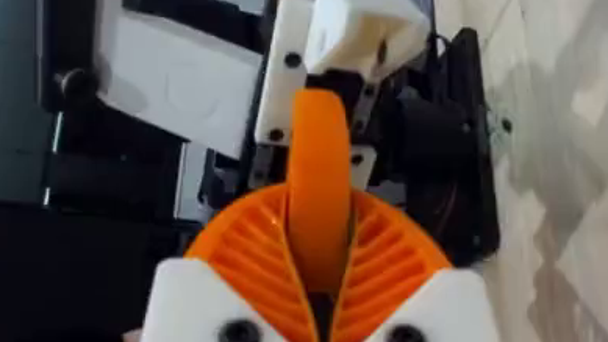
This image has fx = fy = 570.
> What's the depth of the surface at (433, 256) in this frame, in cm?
Roughly 16.5 cm from the viewpoint.
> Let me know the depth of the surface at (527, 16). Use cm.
It's about 42.9 cm away.
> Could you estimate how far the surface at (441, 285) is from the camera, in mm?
155 mm.
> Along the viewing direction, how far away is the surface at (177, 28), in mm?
Somewhere near 310 mm.
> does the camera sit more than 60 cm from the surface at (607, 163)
no
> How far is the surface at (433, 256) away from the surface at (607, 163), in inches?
It comes to 8.2 in.
